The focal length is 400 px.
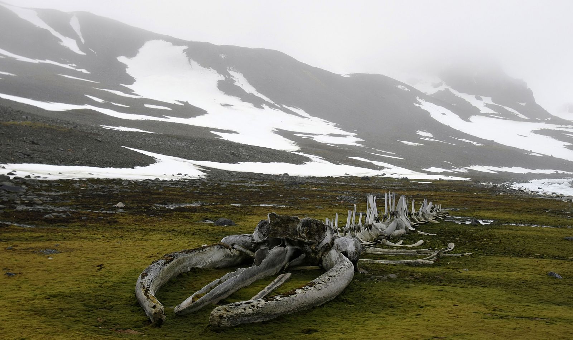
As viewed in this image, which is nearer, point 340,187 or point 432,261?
point 432,261

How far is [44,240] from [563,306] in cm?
969

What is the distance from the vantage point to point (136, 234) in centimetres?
1041

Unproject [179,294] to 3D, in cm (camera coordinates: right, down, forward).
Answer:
(-146, 170, 543)

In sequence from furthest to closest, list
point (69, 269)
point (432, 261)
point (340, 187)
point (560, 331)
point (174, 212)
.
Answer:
1. point (340, 187)
2. point (174, 212)
3. point (432, 261)
4. point (69, 269)
5. point (560, 331)

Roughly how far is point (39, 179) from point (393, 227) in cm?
1762

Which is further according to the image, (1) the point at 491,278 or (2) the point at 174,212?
(2) the point at 174,212

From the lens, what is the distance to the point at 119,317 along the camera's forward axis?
4.52m

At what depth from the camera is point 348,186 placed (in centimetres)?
3975

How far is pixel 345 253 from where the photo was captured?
7.13m

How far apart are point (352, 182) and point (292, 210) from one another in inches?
1075

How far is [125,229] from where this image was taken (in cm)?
1095

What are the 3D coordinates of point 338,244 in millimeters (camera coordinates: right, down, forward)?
(940, 1350, 7195)

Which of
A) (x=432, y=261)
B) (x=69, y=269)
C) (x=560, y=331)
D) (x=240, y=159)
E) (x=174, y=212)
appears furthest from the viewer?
(x=240, y=159)

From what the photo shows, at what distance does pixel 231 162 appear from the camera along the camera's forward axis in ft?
163

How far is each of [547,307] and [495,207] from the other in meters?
21.9

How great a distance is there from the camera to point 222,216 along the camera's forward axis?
15.3 metres

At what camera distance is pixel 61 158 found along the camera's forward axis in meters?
27.7

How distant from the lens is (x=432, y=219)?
17.0m

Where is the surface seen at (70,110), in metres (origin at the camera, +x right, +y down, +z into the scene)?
(-36.88, -10.13, 67.94)

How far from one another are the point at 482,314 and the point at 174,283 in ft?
13.7

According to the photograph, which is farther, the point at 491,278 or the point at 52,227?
the point at 52,227

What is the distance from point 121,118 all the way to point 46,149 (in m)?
45.5
